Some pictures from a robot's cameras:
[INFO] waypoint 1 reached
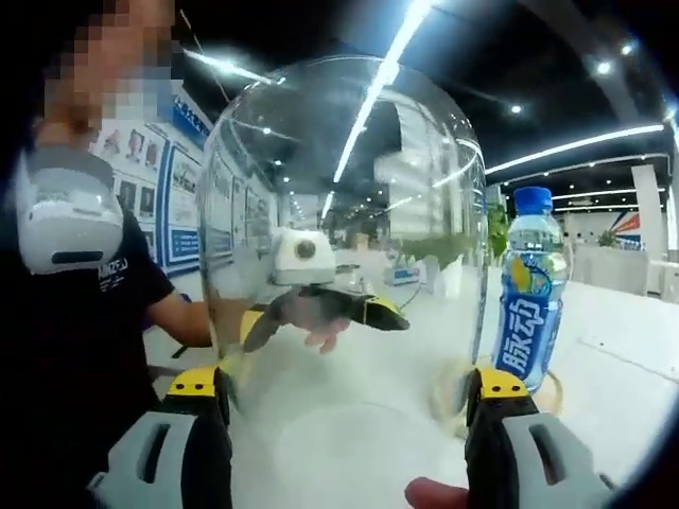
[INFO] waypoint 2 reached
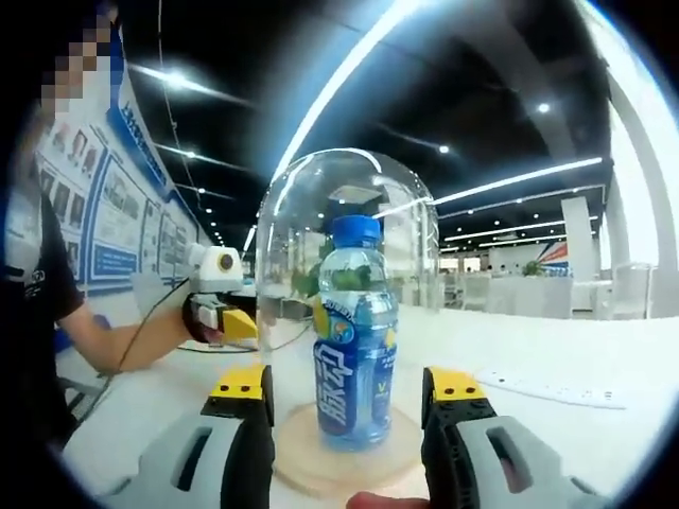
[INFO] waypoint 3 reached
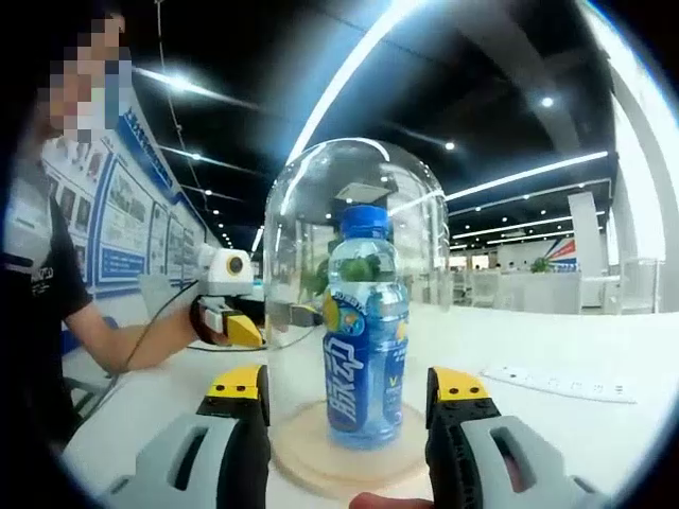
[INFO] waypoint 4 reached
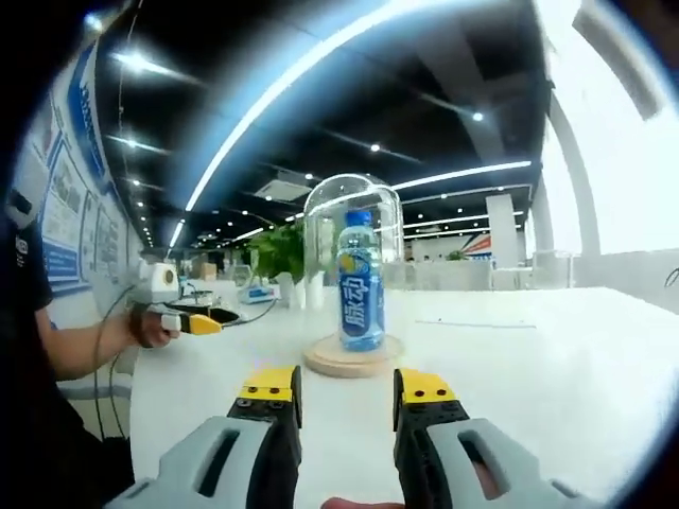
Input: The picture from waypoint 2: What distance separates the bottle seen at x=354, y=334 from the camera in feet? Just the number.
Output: 0.5
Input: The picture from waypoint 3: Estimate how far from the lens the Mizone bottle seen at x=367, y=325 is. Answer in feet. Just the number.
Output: 0.5
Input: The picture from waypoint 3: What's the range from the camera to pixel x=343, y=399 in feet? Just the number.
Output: 0.5
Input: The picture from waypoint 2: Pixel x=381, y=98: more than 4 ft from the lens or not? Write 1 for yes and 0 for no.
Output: 1
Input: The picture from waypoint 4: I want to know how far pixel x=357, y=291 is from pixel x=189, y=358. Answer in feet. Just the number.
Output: 1.0
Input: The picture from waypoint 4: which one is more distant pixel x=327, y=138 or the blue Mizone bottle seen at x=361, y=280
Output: pixel x=327, y=138
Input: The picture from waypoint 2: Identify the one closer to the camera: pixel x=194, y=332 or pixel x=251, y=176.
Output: pixel x=194, y=332
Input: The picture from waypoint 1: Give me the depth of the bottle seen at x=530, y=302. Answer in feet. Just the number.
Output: 0.5
